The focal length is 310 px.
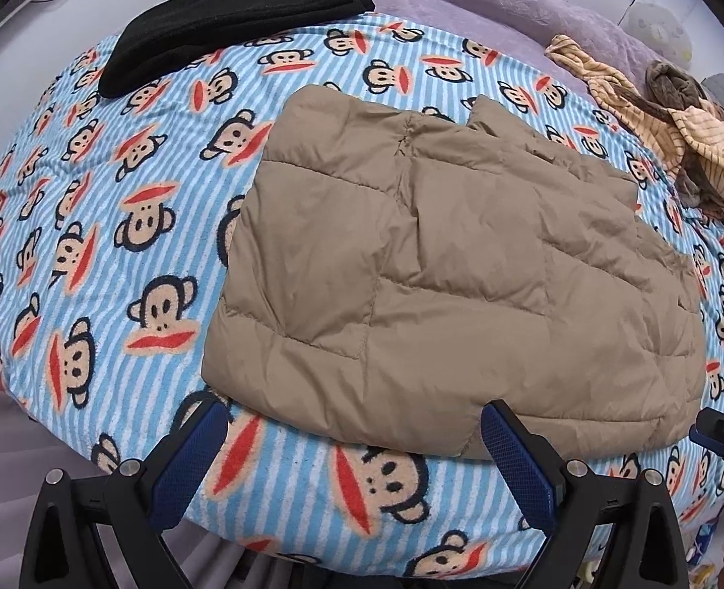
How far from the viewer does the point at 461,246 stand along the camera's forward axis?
0.21 m

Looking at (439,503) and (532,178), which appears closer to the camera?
(439,503)

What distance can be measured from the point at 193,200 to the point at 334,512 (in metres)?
0.32

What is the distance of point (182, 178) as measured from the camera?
287 mm

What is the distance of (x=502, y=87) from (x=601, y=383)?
19.73 inches

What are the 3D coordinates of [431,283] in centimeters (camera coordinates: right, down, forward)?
(4.9, -0.8, 21.5)

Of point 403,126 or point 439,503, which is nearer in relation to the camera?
point 439,503

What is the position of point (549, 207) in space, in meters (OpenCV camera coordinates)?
(0.164, -0.078, 0.229)

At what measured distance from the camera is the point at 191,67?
1.129ft

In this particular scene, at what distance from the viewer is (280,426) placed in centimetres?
21.4

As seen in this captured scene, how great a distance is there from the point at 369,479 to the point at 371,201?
212 millimetres

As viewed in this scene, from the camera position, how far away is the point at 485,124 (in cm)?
29.5

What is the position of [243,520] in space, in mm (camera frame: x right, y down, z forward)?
(-90, 172, 180)

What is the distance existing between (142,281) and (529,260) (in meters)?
0.35

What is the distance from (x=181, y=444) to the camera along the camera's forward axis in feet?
0.25

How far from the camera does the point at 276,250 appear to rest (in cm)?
21.4

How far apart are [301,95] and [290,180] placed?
3.68 inches

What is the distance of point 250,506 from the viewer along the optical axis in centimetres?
18.6

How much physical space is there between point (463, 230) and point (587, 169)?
277 millimetres

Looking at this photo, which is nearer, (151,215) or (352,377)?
(352,377)

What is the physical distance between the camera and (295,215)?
0.22m
